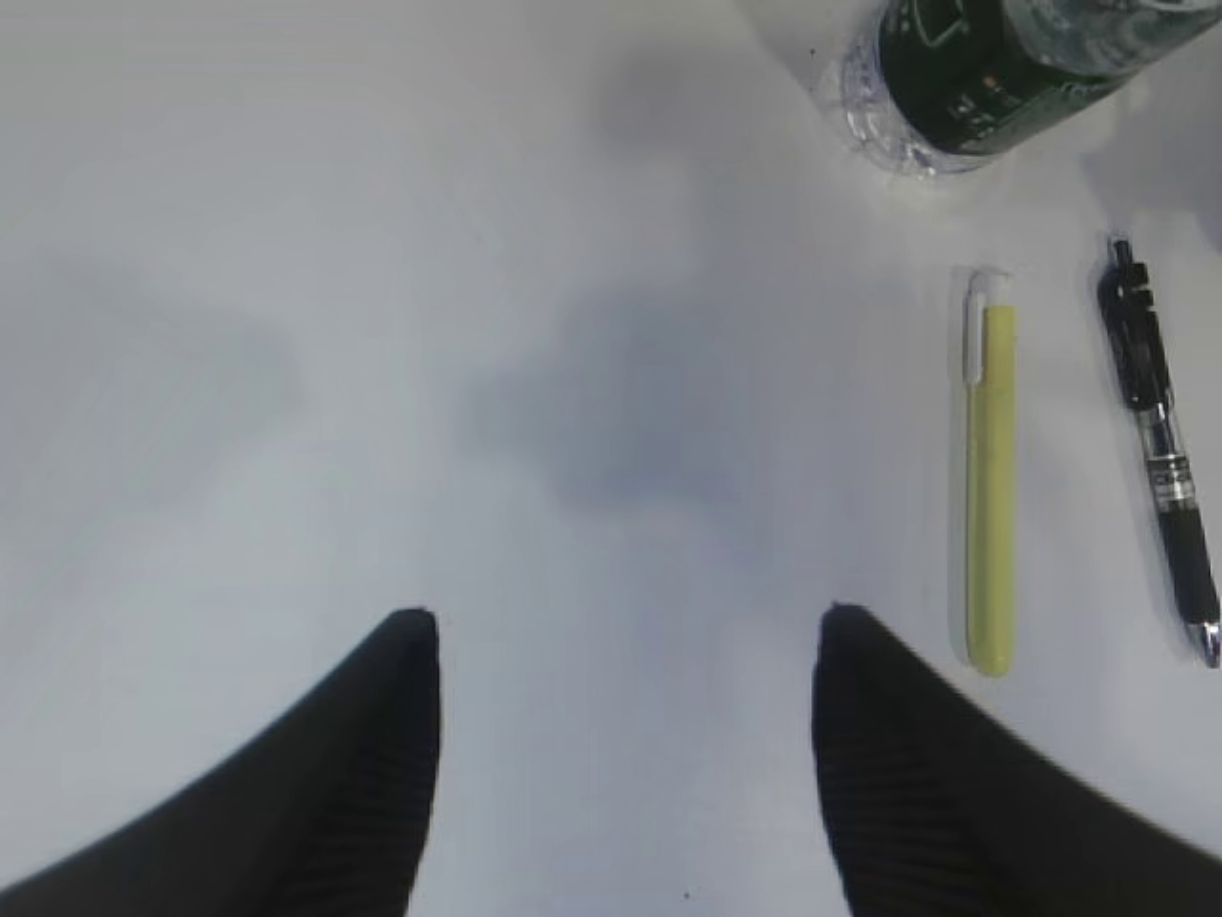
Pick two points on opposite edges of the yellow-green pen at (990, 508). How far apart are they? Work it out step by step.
Real size: about 13.2 cm
Opposite edges: (990, 270), (990, 675)
Apparent size = 675 - 270 = 405 px
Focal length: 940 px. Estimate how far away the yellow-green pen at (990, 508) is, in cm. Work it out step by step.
Distance = focal length * real size / apparent size = 940 * 13.2 / 405 = 30.6 cm
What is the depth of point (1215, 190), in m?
0.34
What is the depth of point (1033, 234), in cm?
32.3
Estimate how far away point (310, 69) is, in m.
0.27
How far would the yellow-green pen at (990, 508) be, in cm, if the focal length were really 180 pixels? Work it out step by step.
Distance = focal length * real size / apparent size = 180 * 13.2 / 405 = 5.9 cm
